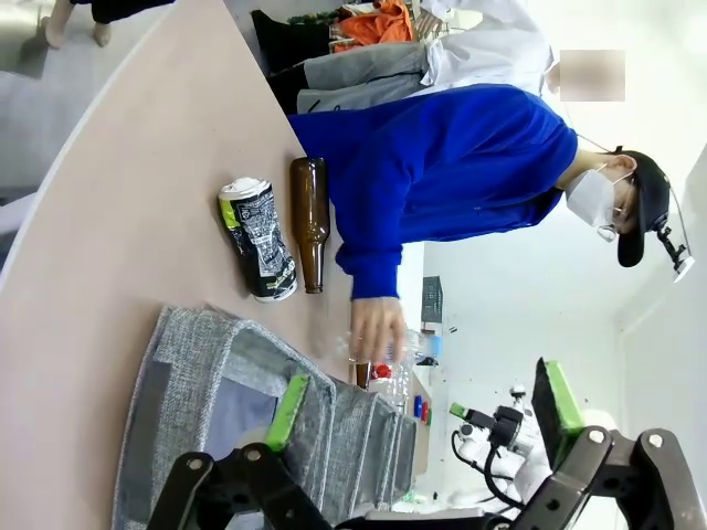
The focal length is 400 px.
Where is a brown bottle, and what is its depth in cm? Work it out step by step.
Pixel: (307, 171)
Edge pixels: (308, 158), (314, 293)
Size in pixels = √((314 − 308)² + (293 − 158)²) = 135 px
True size ≈ 19.2 cm
Depth = focal length × true size / size in pixels = 400 × 19.2 / 135 = 56.9 cm
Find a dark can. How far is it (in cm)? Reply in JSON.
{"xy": [246, 201], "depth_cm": 38.1}
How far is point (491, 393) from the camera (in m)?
3.329
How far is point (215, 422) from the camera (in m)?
0.375
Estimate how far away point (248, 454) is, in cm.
9.6
